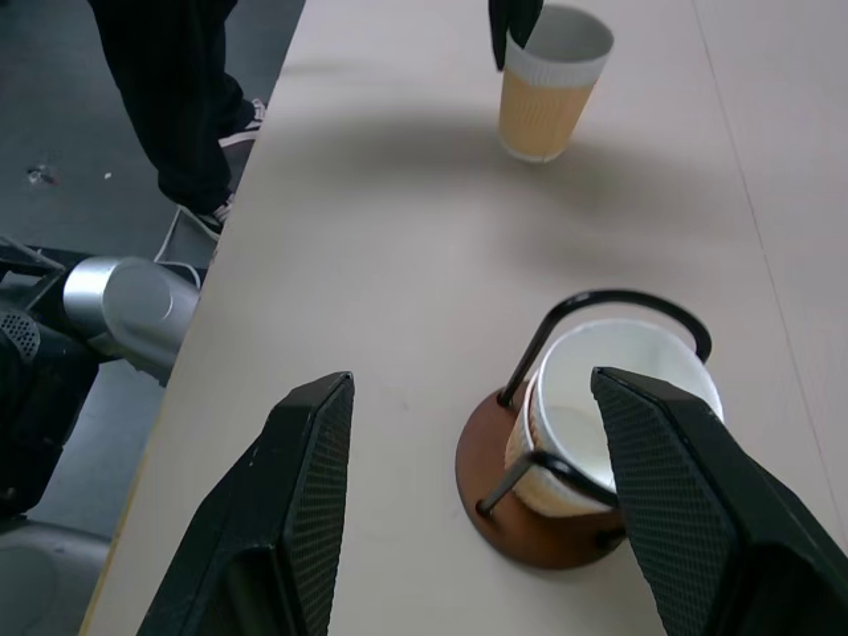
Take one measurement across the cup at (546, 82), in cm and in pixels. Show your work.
Real size ≈ 6.1 cm
Endpoints: (505, 63), (586, 101)
Size in pixels = √((586 - 505)² + (101 - 63)²) = 89 px
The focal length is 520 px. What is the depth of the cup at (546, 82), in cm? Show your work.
Depth = focal length · real size / size in pixels = 520 · 6.1 / 89 = 35.6 cm
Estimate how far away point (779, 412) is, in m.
0.327
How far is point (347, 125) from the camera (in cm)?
42.6
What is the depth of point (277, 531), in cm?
6.1
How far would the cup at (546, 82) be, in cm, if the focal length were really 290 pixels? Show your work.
Depth = focal length · real size / size in pixels = 290 · 6.1 / 89 = 19.9 cm
